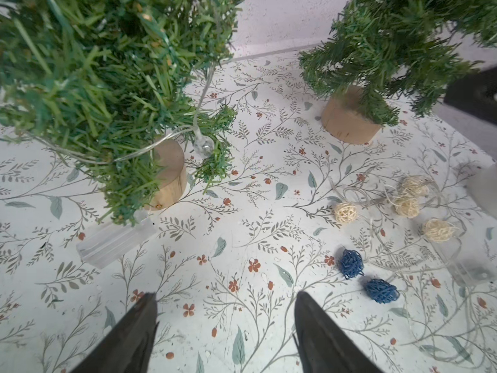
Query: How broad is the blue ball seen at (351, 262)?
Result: 30 millimetres
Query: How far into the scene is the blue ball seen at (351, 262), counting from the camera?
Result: 272 millimetres
